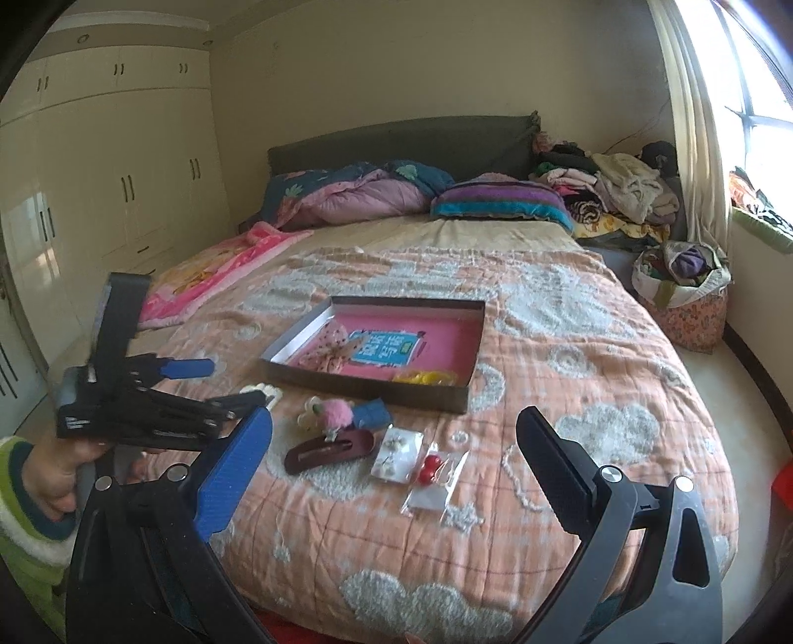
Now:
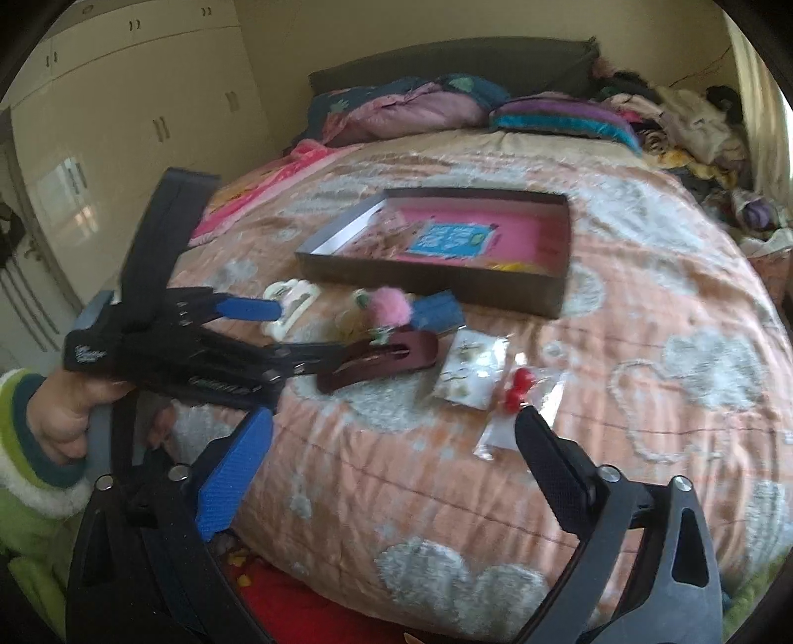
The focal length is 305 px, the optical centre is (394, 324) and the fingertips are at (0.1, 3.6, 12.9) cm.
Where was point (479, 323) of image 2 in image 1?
[404, 421]
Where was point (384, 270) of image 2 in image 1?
[331, 380]
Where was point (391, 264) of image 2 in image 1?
[337, 376]
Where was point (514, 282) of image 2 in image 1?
[429, 390]
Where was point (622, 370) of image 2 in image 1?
[514, 449]
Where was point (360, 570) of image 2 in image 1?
[330, 596]
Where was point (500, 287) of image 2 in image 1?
[419, 394]
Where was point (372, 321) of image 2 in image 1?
[325, 424]
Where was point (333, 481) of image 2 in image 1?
[304, 535]
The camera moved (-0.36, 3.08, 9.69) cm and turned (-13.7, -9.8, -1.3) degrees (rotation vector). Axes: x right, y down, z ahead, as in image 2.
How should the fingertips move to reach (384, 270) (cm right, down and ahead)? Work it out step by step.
Same point in image 1: (331, 380)
Lens distortion: too large to triangulate
Depth by eye ≈ 29.2 cm
Right of the camera = (x - centre x) × depth / focal length = (384 - 394) × 29.2 / 305 = -1.0 cm
Down from the camera = (y - centre y) × depth / focal length = (270 - 324) × 29.2 / 305 = -5.2 cm
From the fingertips = (right, down, depth) - fingertips = (-1.0, -5.2, 29.2) - (0.1, 3.6, 12.9) = (-1.1, -8.8, 16.3) cm
Between the fingers? no
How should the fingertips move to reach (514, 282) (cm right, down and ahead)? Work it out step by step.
Same point in image 1: (429, 390)
Lens distortion: too large to triangulate
Depth by eye ≈ 23.4 cm
Right of the camera ≈ 9.8 cm
Down from the camera ≈ -3.4 cm
From the fingertips = (right, down, depth) - fingertips = (9.8, -3.4, 23.4) - (0.1, 3.6, 12.9) = (9.7, -7.0, 10.5) cm
Between the fingers? no
